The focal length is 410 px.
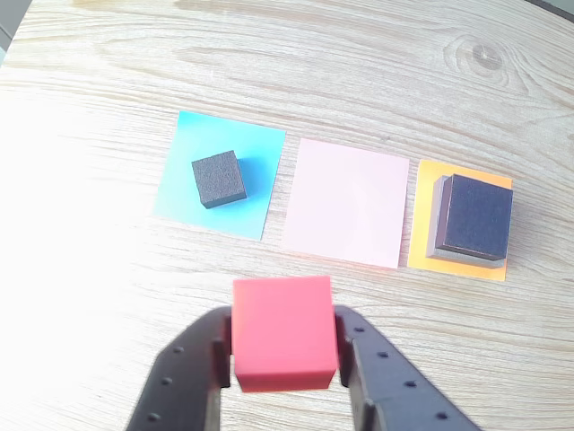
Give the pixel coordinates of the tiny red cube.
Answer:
(284, 332)

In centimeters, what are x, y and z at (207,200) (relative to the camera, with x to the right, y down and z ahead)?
(-6.0, -0.3, 34.3)

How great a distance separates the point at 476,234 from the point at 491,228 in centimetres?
1.7

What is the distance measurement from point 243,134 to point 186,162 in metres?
0.059

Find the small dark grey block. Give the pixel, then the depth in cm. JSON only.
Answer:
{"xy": [219, 178], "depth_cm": 34.6}

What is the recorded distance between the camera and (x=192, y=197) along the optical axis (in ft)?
1.191

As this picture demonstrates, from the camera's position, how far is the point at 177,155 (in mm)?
370

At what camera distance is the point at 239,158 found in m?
0.371

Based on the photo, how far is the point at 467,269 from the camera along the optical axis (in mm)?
347

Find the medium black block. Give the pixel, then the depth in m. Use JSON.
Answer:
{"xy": [475, 215], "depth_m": 0.306}

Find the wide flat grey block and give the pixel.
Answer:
[434,224]

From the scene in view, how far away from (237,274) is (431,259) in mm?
175

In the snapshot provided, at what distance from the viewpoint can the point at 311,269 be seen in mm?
349

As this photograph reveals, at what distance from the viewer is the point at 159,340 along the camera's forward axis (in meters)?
0.338

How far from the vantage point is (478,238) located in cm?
30.2

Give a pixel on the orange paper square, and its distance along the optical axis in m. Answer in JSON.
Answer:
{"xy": [417, 215], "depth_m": 0.358}

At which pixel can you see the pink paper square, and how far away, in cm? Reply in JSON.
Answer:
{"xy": [345, 202], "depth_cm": 36.2}

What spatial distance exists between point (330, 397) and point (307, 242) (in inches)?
5.46

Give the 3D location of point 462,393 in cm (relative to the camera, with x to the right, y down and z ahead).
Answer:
(17.4, 18.0, 32.1)

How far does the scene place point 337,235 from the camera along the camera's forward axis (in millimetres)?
355
